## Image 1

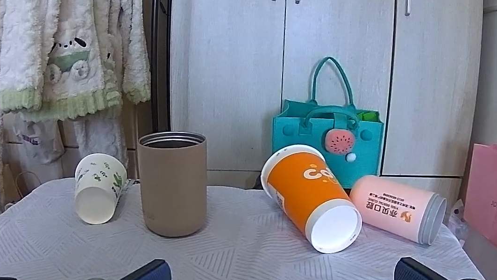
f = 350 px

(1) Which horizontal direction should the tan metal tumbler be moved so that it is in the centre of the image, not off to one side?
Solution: right
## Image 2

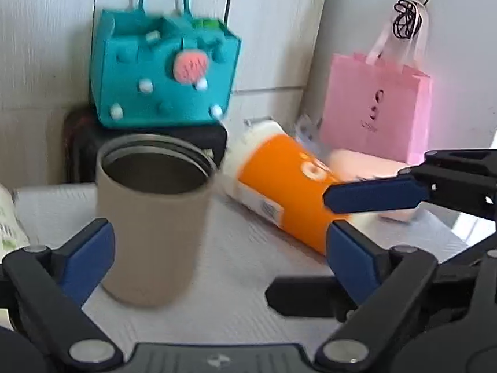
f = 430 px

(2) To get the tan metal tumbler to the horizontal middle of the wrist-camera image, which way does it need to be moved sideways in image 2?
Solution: right
